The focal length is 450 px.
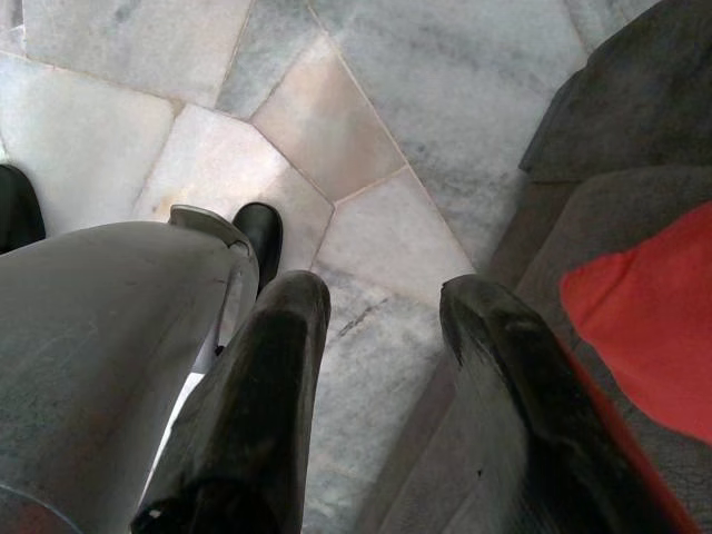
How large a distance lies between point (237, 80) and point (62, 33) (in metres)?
0.204

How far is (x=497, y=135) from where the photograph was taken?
0.607 metres

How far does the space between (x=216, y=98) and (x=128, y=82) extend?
0.344 feet

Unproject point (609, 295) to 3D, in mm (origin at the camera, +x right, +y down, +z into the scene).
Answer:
(133, 18, 231)

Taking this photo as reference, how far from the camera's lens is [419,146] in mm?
604

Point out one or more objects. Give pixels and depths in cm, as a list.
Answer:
- floor (445, 90): 59.2 cm

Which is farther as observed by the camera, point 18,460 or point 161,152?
point 161,152

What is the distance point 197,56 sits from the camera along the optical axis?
0.557 metres

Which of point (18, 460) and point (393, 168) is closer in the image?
point (18, 460)

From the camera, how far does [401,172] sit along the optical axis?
0.609 metres

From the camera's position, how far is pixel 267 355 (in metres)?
0.064

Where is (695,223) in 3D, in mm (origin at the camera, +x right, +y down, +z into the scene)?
(163, -17, 212)

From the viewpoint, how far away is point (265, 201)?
599 mm

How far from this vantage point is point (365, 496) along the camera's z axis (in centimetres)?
69.4

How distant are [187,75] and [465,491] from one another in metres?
0.544

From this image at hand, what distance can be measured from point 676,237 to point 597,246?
2.91 inches

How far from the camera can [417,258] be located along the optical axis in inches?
24.97

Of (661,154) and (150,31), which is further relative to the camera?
(150,31)
